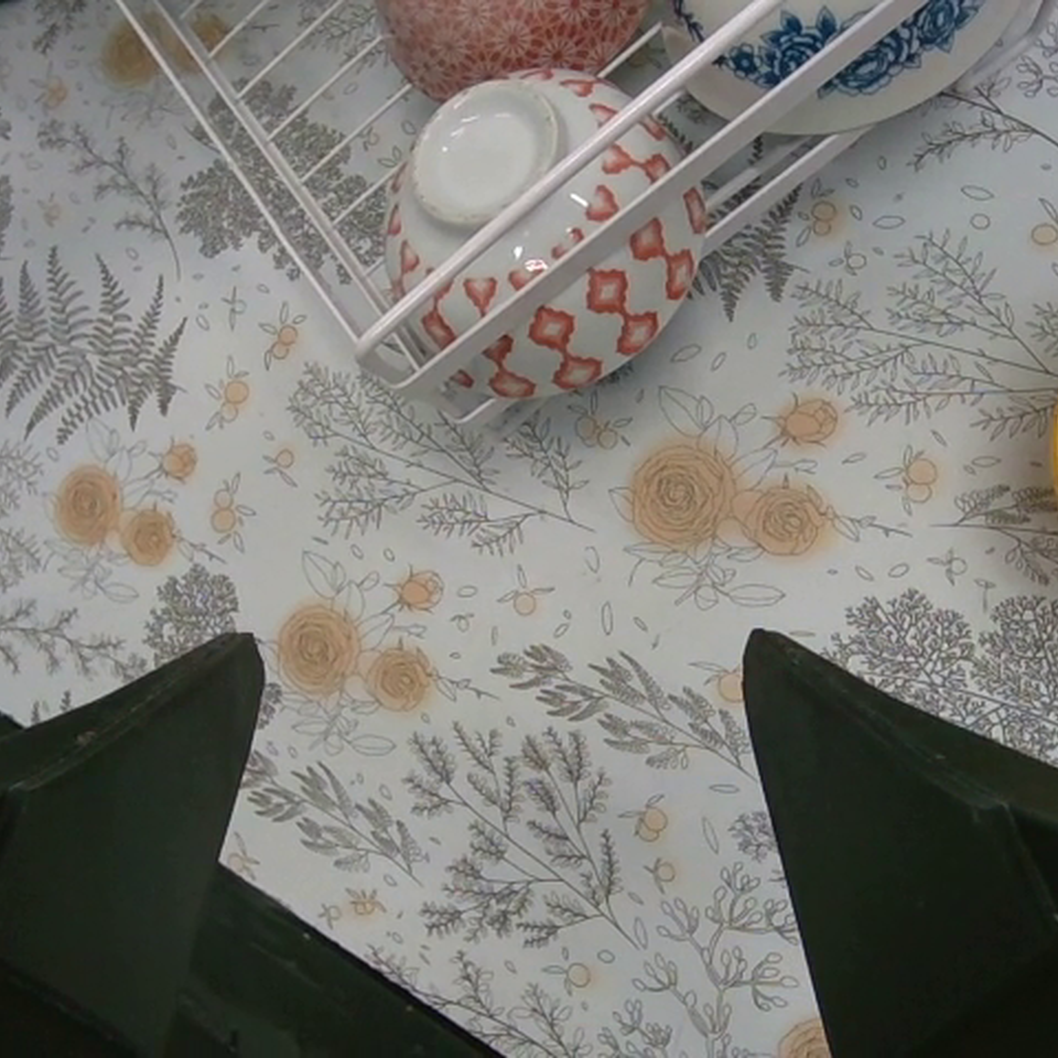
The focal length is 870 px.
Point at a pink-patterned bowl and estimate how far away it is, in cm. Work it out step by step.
Pixel: (450, 45)
Opposite edges: (391, 50), (620, 50)
Apparent size = 620 - 391 = 229 px
Physical size ≈ 8.7 cm
Depth = focal length · physical size / apparent size = 870 · 8.7 / 229 = 33.1 cm
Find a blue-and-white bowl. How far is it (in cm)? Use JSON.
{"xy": [944, 38], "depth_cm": 25.8}
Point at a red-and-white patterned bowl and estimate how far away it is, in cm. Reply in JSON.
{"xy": [494, 142], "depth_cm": 26.5}
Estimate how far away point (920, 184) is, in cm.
32.8
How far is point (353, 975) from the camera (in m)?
0.369
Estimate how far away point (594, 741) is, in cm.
34.7
